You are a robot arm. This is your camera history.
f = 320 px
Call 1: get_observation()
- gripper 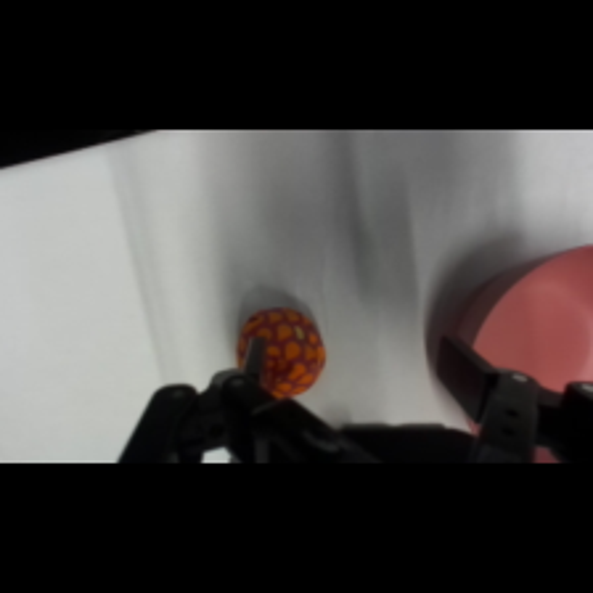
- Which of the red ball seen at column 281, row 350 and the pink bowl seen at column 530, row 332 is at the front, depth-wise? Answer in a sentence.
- The red ball is nearer the lens.
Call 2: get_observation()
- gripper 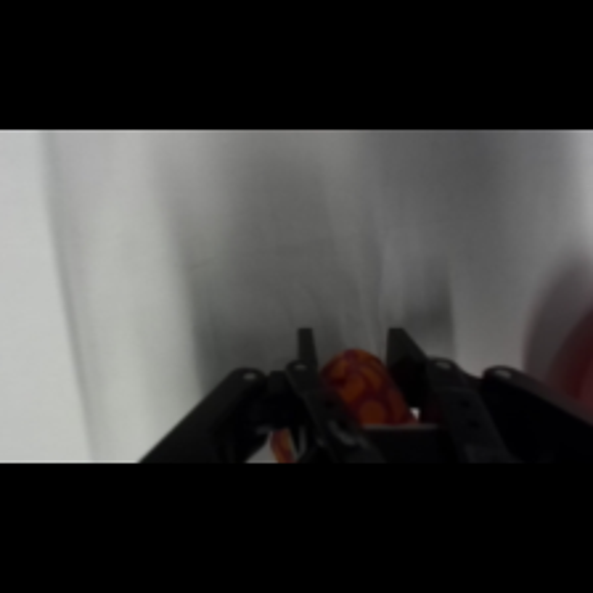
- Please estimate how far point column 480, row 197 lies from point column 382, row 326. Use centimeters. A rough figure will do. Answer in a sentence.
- That's roughly 9 centimetres.
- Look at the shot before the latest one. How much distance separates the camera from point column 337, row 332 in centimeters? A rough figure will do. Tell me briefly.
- Roughly 26 centimetres from the viewpoint.
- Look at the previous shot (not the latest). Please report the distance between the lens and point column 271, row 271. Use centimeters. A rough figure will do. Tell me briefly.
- Maybe 26 centimetres.
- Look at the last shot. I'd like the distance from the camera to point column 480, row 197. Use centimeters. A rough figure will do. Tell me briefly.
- Approximately 17 centimetres.
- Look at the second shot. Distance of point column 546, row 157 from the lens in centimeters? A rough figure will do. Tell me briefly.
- Roughly 17 centimetres.
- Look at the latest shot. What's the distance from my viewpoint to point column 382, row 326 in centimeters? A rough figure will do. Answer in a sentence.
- I'd estimate 17 centimetres.
